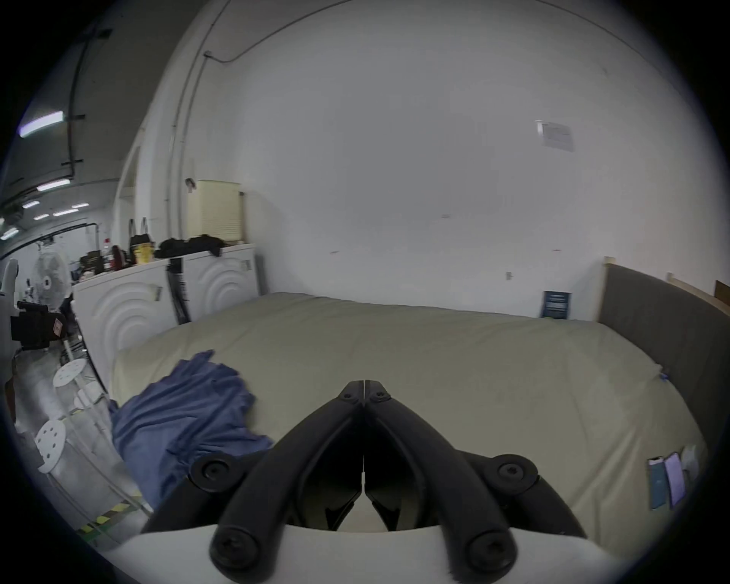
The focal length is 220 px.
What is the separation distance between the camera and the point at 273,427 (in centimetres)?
36.8

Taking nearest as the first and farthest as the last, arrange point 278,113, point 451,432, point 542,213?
point 451,432 < point 542,213 < point 278,113

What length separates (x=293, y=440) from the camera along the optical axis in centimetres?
6.0

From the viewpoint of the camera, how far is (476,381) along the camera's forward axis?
0.487 metres

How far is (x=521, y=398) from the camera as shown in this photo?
1.285 feet

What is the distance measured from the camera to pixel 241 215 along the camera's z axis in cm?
148.4

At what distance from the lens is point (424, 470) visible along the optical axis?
4.7 centimetres

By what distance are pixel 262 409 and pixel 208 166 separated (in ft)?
7.732

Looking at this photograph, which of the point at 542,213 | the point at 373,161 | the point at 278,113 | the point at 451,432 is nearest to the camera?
the point at 451,432

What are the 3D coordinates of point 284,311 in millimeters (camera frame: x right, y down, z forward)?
(-410, 96, 1036)

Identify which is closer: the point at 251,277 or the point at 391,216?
the point at 391,216

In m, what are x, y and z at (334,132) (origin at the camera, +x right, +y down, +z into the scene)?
(-0.191, -0.984, 1.087)

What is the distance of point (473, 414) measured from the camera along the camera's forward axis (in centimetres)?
38.2

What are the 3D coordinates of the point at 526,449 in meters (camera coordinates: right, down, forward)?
(0.306, 0.300, 0.260)

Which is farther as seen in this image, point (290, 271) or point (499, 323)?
point (290, 271)

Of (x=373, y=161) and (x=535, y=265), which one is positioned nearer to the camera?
(x=535, y=265)

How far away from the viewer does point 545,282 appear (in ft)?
2.847

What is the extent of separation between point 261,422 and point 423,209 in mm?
1099

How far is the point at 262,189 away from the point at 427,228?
1227 millimetres

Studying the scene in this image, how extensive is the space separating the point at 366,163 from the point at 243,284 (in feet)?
3.584

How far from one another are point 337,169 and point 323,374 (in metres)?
1.125

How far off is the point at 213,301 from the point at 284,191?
859mm

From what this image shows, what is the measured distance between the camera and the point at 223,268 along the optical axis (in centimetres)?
114.5
